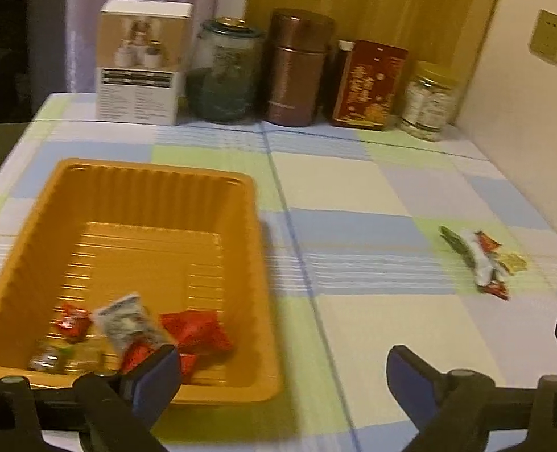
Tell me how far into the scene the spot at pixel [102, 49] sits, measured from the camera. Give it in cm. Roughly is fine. 56
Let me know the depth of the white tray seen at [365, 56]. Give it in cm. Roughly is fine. No white tray in this image.
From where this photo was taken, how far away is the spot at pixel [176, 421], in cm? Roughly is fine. 29
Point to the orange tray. [137, 168]
